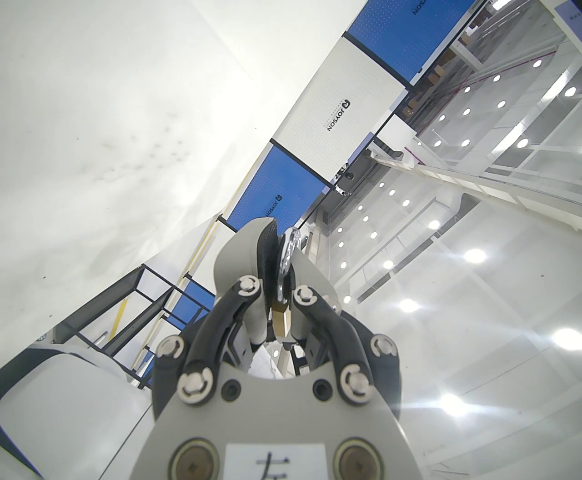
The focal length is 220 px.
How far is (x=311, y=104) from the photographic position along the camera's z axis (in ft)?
8.520

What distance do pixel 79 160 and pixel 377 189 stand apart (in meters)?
12.705

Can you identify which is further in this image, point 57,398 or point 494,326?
point 494,326

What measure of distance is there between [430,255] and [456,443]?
590.7cm

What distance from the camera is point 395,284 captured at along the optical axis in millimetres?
8848

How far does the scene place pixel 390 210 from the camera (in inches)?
411.72

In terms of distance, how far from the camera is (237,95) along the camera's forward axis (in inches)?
9.87

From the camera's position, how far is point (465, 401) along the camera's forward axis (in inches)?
221.14

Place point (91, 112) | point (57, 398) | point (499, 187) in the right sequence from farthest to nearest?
1. point (499, 187)
2. point (57, 398)
3. point (91, 112)

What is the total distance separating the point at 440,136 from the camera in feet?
32.267

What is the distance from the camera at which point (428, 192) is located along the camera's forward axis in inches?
375.00

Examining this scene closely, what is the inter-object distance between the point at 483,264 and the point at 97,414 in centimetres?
927.1

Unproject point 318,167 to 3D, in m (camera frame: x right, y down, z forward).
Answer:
(0.464, -0.970, 2.889)

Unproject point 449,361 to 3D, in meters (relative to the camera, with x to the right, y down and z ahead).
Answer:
(5.087, 3.705, 6.316)

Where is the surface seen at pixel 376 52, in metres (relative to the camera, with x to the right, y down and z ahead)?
(0.994, -2.003, 2.206)

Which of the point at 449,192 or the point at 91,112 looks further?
the point at 449,192

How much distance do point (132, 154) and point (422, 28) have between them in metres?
3.165

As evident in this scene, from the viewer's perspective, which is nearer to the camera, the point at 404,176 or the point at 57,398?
the point at 57,398

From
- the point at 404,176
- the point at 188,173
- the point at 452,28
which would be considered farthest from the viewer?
the point at 404,176

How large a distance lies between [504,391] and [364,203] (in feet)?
29.322

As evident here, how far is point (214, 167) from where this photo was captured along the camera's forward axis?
35.9 centimetres

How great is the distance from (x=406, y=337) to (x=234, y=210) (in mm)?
7741

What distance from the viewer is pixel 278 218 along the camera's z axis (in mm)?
3339
